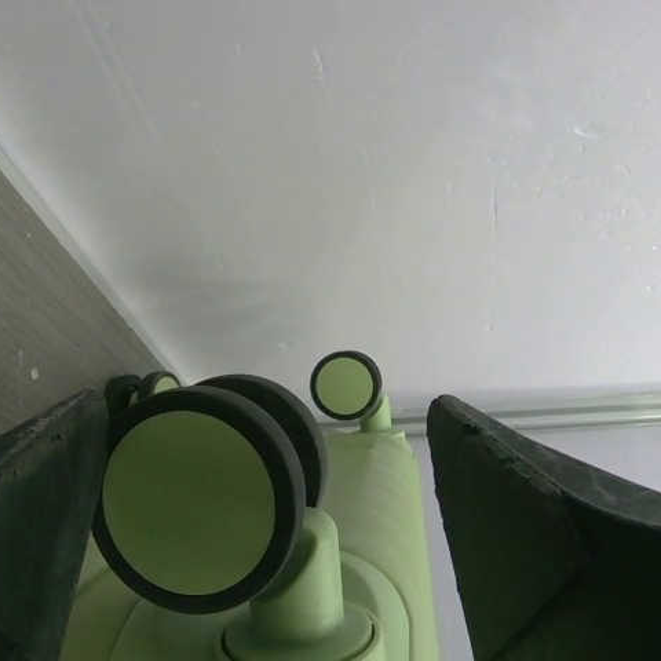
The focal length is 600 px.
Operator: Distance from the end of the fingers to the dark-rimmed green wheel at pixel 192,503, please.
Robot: 3 cm.
